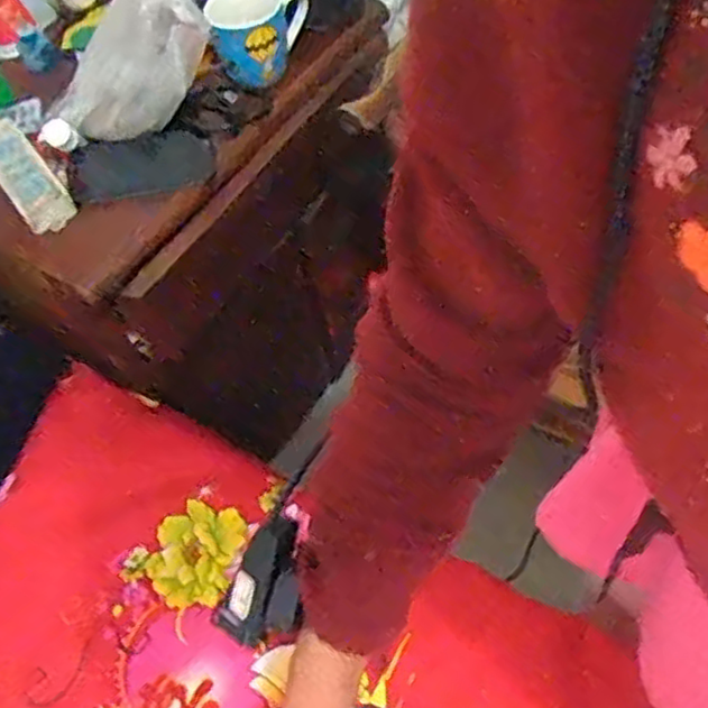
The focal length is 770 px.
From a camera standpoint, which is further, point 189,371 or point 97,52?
point 189,371

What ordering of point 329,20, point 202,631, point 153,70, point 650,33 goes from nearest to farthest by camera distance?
1. point 650,33
2. point 202,631
3. point 153,70
4. point 329,20

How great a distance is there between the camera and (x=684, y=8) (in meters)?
0.172

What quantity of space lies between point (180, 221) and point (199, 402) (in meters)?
0.266

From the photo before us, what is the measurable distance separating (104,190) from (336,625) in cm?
63.8

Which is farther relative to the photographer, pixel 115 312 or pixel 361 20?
pixel 361 20

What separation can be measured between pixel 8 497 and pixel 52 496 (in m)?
0.042

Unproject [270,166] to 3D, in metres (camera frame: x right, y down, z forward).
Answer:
(-0.101, -0.230, 0.954)

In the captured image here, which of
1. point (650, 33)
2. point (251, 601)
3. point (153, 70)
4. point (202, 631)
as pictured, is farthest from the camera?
point (153, 70)

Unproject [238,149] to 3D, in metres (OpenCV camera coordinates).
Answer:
(-0.138, -0.245, 0.933)

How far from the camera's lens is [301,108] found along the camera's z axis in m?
0.981

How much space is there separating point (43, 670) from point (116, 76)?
0.606 metres

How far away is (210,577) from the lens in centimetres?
75.8

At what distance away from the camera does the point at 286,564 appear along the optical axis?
0.425 m

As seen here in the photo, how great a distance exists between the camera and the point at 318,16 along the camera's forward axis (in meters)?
0.996

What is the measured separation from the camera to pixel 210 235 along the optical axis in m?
0.911

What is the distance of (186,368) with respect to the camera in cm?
100.5

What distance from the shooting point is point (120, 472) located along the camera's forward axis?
0.854 metres

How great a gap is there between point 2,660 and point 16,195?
1.521 ft

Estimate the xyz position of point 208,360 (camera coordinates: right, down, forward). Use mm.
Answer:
(-191, 9, 1023)

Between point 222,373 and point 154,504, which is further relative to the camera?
point 222,373

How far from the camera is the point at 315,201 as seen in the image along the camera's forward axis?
1.041m

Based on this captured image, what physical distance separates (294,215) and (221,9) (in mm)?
259
